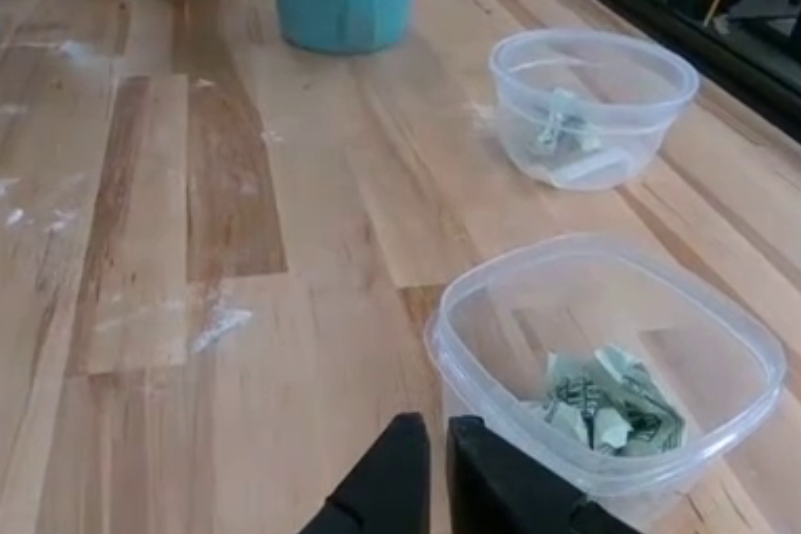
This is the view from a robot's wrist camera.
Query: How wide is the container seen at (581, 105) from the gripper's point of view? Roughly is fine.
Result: 9 cm
